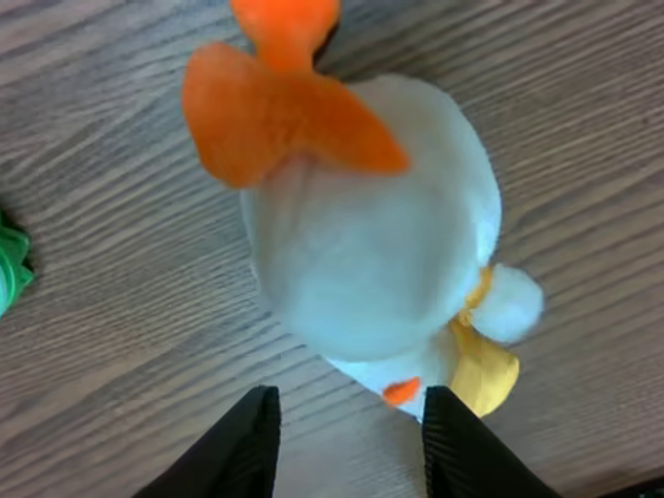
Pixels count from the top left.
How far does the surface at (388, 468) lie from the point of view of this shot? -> 24.1 cm
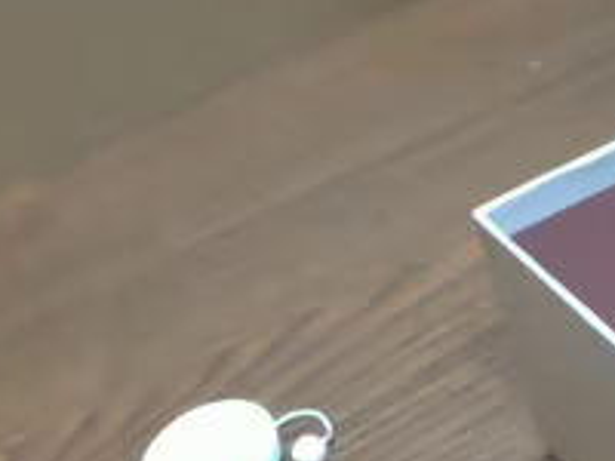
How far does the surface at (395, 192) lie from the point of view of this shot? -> 45.7 cm
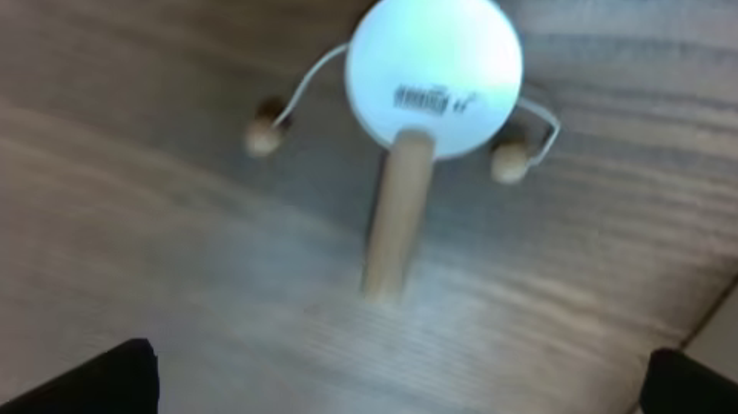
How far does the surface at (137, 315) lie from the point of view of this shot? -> 22.2 cm
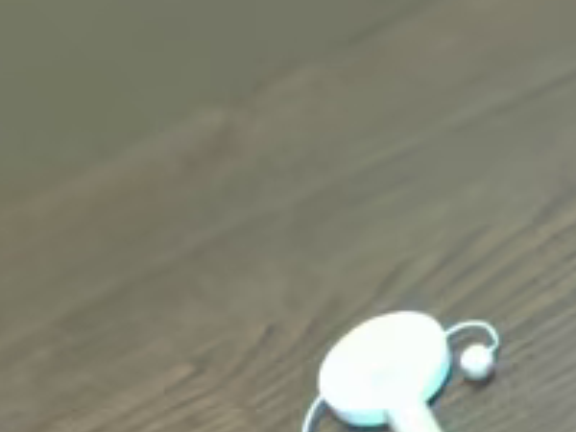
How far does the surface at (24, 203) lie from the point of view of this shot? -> 62.4 cm
